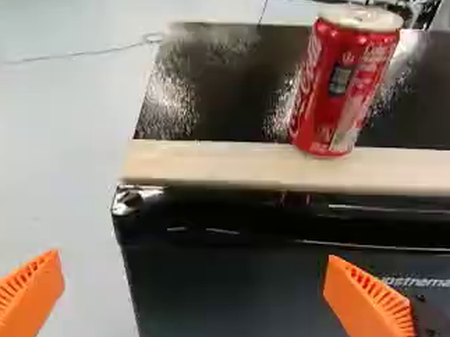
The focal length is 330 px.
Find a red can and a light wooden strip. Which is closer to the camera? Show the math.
Red can: pixel (353, 43), depth ~ 21.4 cm
Light wooden strip: pixel (153, 162), depth ~ 26.9 cm
Depths: 21.4 < 26.9
Closer to the camera: red can
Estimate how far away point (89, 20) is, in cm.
297.2
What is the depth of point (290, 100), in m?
0.35
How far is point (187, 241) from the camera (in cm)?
24.5
